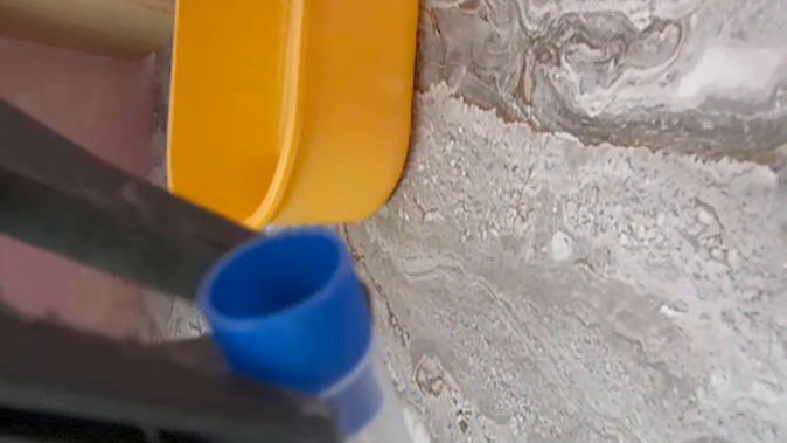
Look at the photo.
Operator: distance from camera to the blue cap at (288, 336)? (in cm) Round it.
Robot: approx. 8 cm
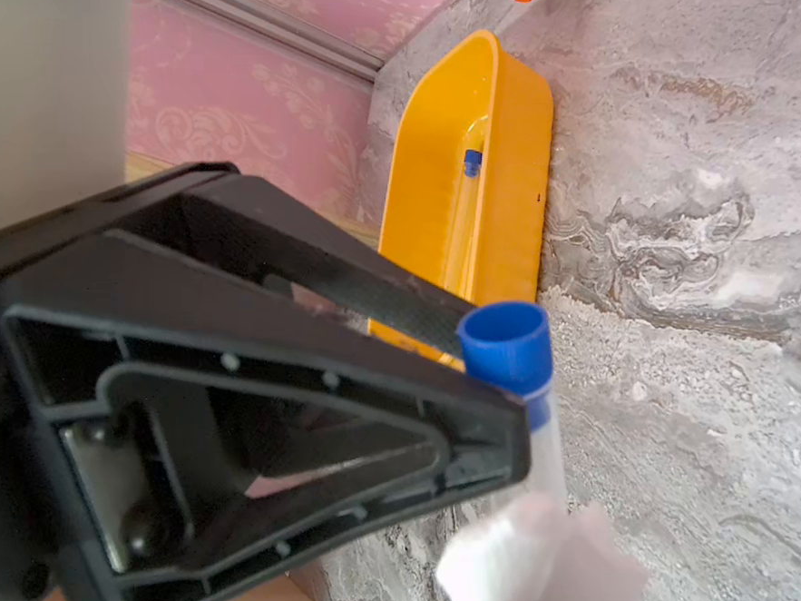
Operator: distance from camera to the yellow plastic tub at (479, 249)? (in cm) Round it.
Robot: approx. 40 cm
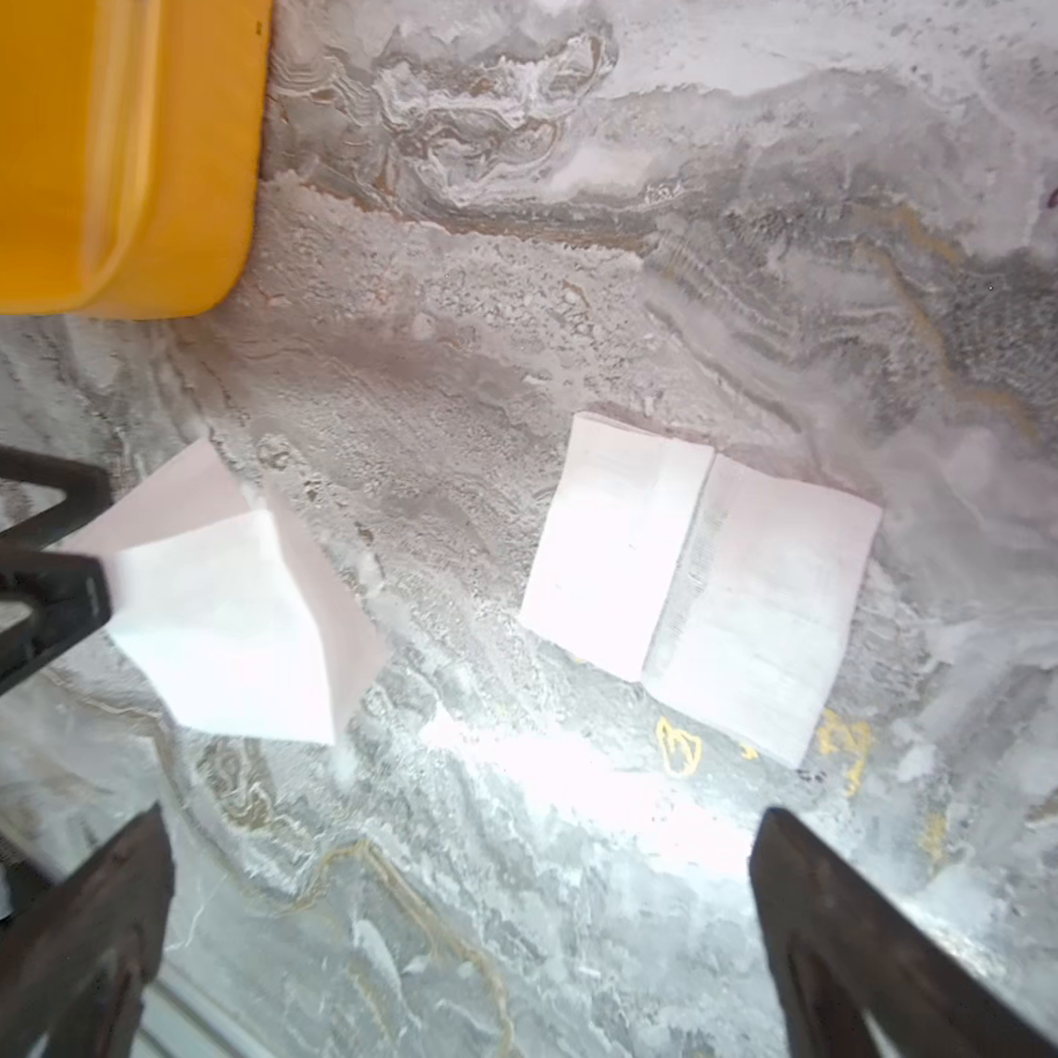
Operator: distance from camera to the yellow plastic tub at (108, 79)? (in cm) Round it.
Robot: approx. 35 cm
